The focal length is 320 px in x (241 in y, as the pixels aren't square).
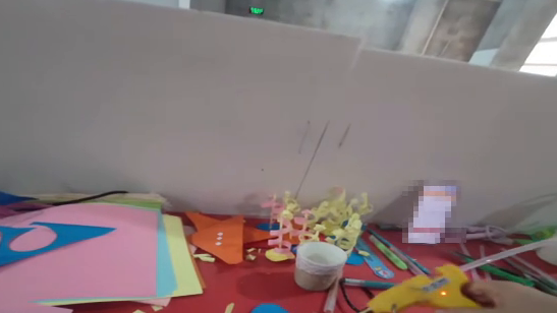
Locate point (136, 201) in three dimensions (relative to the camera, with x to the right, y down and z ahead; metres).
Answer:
(-0.246, 0.102, 0.543)

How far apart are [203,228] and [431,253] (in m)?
0.454

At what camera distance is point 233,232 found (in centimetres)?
53.2

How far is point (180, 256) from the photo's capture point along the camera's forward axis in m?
0.446

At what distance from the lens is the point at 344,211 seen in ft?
2.014

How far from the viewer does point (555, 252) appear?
631 mm

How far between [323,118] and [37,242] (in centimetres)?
46.7

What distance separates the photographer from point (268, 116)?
1.703ft

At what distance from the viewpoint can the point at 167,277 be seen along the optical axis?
0.392m

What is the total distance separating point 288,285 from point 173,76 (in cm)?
42.2

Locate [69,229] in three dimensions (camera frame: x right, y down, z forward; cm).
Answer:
(-29.5, 13.3, 42.1)

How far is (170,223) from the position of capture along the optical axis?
0.521m

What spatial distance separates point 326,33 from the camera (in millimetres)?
456

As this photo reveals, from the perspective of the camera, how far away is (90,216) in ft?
1.539

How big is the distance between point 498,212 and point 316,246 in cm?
52.3

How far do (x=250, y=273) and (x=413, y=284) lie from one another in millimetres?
235

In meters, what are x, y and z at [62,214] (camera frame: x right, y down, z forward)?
(-0.326, 0.112, 0.459)
